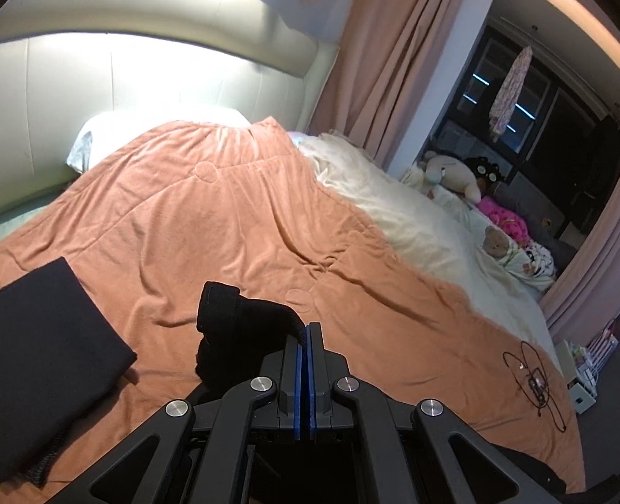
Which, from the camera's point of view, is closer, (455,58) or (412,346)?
(412,346)

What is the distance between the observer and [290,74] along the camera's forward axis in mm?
1033

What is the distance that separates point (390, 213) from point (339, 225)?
0.211 meters

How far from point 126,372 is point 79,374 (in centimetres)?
7.1

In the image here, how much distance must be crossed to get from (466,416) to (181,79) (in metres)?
1.072

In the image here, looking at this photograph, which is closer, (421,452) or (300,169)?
(421,452)

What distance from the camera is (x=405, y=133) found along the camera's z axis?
3.978 ft

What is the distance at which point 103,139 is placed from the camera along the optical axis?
1.338 ft

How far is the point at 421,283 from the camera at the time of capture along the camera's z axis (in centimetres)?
70.4

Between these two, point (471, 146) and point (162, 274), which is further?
point (471, 146)

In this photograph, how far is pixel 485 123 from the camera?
5.268 feet

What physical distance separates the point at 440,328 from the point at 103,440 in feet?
2.192

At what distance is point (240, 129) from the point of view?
0.661 metres

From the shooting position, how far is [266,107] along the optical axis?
3.348ft

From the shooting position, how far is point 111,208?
0.378 metres

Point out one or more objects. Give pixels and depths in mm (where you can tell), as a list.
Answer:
- cream quilt [409,218]: 891 mm
- folded black garment [30,359]
- orange blanket [219,218]: 486 mm

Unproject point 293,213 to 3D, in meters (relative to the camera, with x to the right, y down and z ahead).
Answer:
(-0.038, -0.093, 0.652)

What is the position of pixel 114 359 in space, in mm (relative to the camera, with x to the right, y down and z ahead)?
(-219, 120, 229)
